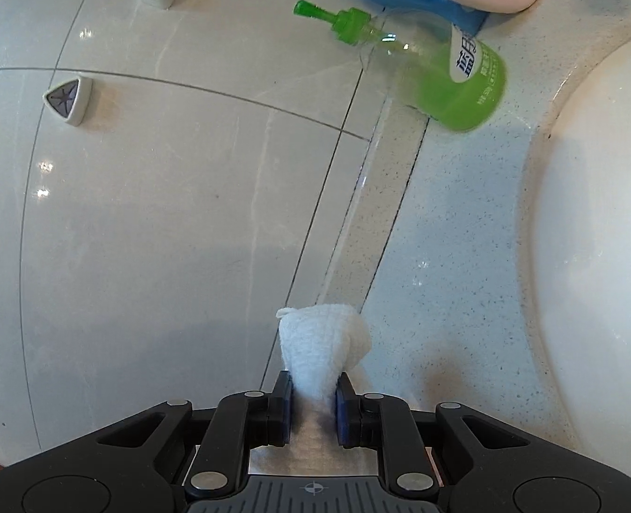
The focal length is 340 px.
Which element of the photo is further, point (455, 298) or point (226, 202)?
point (226, 202)

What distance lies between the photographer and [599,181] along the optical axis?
180 mm

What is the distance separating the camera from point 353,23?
0.216 meters

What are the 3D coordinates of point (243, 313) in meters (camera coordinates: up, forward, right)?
(-0.058, 0.355, -0.074)

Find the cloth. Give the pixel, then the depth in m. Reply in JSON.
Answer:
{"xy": [321, 349], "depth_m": 0.127}

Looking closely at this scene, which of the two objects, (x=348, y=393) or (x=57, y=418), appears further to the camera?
(x=57, y=418)

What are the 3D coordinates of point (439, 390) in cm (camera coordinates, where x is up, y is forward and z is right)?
(-9.3, 22.6, 8.9)

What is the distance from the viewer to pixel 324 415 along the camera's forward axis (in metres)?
0.107

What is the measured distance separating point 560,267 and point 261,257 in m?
0.262

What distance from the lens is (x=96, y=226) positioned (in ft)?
0.974

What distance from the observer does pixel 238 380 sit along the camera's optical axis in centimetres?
37.5

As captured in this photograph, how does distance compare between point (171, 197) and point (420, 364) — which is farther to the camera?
point (171, 197)

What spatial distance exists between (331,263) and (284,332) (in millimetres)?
218

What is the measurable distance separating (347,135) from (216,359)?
0.889 ft

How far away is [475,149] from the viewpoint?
25.2 centimetres

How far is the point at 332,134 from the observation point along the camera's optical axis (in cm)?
32.7

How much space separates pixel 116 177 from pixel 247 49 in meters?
0.171

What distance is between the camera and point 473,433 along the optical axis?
0.075 meters
